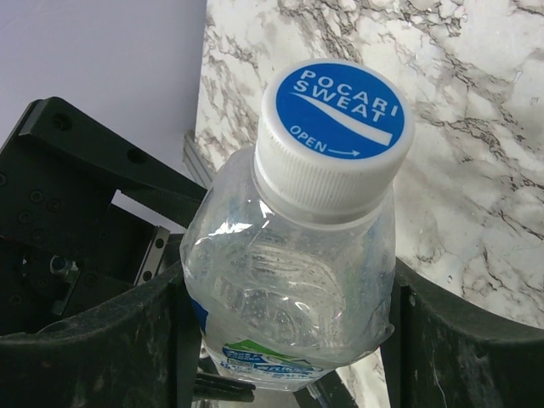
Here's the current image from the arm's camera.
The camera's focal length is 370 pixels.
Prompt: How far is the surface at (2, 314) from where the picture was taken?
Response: 16.7 cm from the camera.

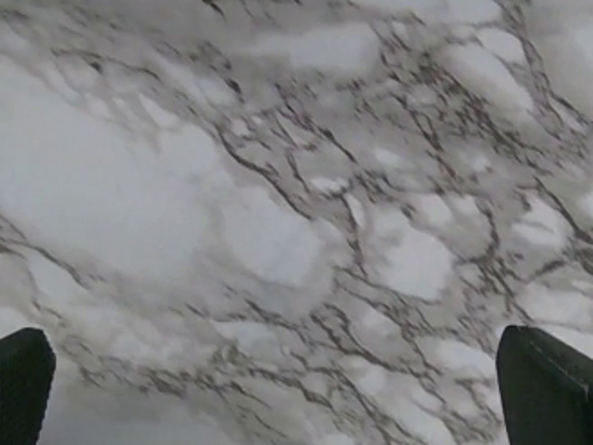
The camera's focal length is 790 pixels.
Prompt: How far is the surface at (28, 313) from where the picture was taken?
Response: 21.1 cm from the camera.

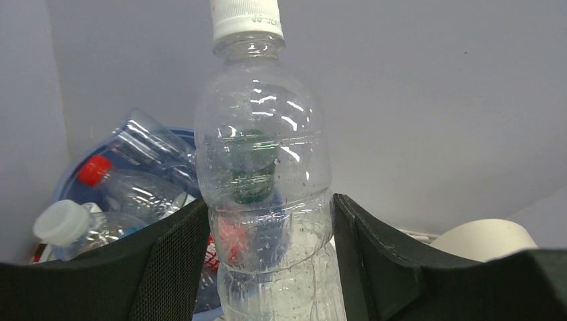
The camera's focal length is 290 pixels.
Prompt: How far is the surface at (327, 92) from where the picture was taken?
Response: 49.6 cm from the camera.

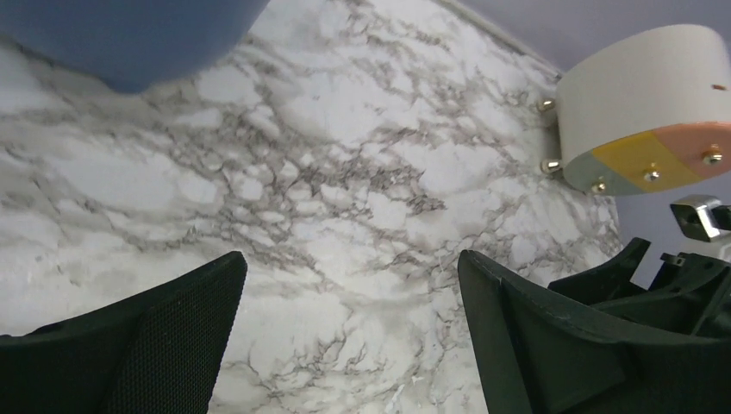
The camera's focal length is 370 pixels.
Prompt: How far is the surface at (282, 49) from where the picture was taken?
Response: 38.7 cm from the camera.

